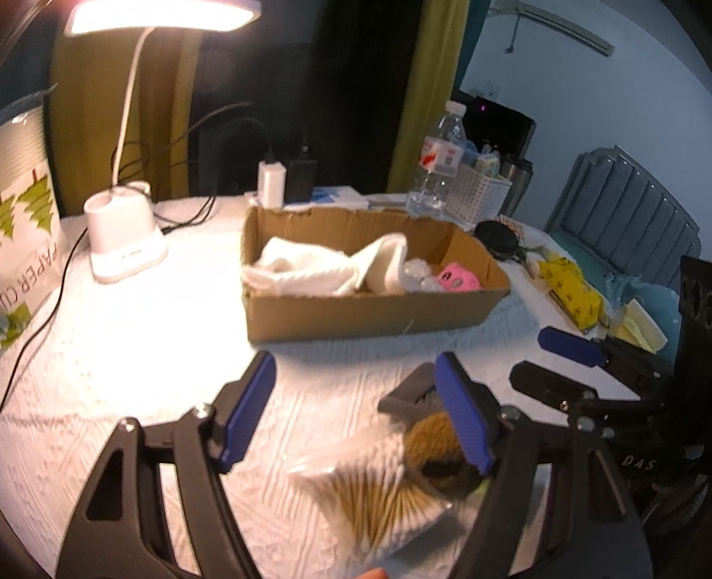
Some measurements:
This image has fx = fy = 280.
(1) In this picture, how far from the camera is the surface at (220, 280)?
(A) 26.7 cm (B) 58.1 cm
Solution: (A) 26.7 cm
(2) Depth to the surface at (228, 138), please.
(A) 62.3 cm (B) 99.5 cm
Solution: (A) 62.3 cm
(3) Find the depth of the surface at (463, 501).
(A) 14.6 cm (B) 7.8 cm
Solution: (A) 14.6 cm
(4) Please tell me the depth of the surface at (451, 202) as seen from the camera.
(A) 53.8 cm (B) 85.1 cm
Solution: (A) 53.8 cm
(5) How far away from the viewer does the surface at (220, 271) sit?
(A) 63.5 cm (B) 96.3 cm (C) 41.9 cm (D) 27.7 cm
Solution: (D) 27.7 cm
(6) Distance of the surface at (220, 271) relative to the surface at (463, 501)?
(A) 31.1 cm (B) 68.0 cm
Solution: (A) 31.1 cm
